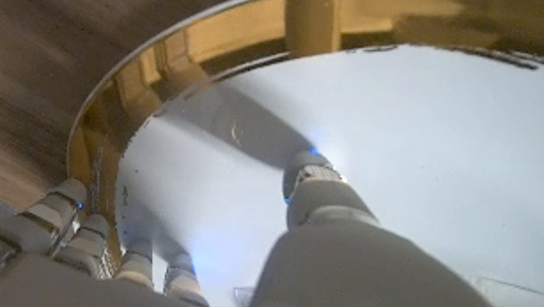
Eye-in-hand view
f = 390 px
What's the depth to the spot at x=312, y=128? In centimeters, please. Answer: 13.0 cm
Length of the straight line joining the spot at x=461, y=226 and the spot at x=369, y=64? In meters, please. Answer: 0.073 m
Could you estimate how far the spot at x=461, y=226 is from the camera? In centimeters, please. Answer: 15.9 cm
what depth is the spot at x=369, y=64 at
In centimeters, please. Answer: 11.8 cm
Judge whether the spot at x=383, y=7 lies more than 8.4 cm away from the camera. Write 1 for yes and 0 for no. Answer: 1
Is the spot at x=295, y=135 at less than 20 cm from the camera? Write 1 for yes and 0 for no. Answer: 1
